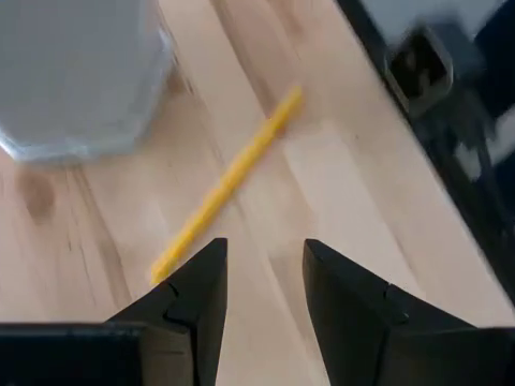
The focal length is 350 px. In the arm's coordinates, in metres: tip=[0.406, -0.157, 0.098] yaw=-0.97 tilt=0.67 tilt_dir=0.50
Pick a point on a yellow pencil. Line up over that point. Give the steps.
Yellow pencil: at (248, 157)
Where the gripper would land: (243, 283)
Error right in the picture: about 0.003 m
Error up in the picture: about 0.082 m
Picture right, in the arm's axes = (cos(yaw), sin(yaw)) = (cos(-0.97), sin(-0.97)) = (0.565, -0.825)
Picture up, in the arm's axes = (-sin(yaw), cos(yaw)) = (0.825, 0.565)
Move = error right * picture right + error up * picture up = 0.003 * (0.565, -0.825) + 0.082 * (0.825, 0.565) = (0.069, 0.044) m
Target = tip + move = (0.406, -0.157) + (0.069, 0.044) = (0.475, -0.113) m
Distance to move = sqrt(0.069^2 + 0.044^2) = 0.082 m
Lined up before the move (within 0.02 m)? 0.082 >= 0.02, so no
